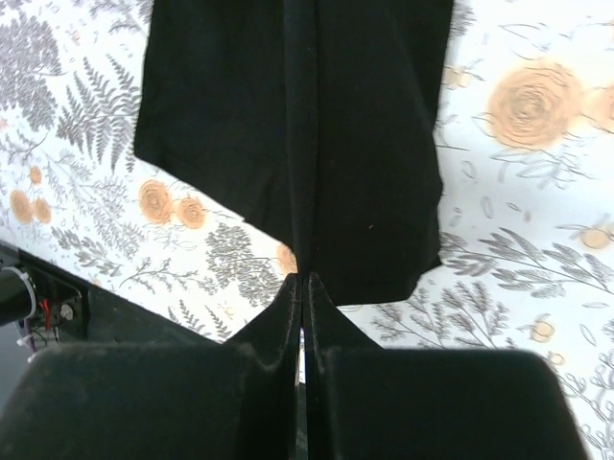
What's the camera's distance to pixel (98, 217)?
37.2 cm.
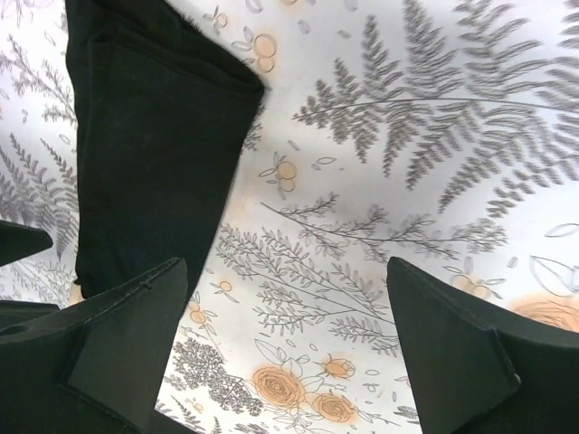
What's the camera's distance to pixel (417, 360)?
11.5 cm.
